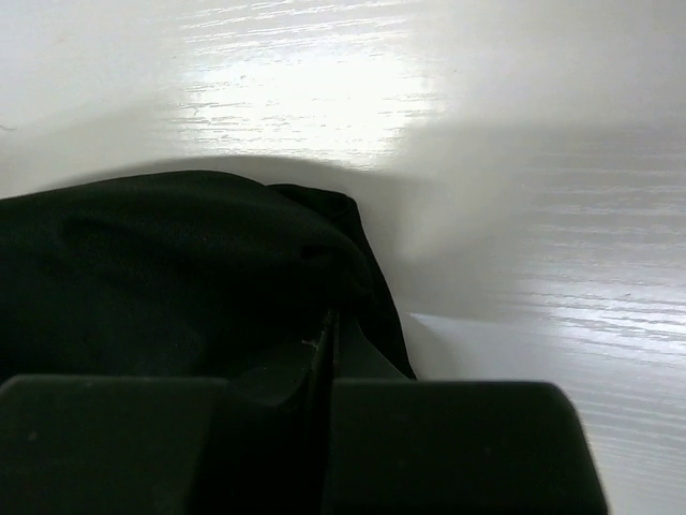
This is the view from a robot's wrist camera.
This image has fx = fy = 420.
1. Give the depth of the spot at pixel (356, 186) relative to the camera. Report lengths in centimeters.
Looks like 13.4 centimeters.
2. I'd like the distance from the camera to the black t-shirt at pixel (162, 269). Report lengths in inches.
Looks like 6.1 inches.
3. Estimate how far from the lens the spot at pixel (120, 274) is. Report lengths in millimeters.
About 162 millimeters from the camera.
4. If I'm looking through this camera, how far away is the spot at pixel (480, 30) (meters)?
Close to 0.109 meters.
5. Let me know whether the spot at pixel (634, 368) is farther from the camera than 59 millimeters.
yes
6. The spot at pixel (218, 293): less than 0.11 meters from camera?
no
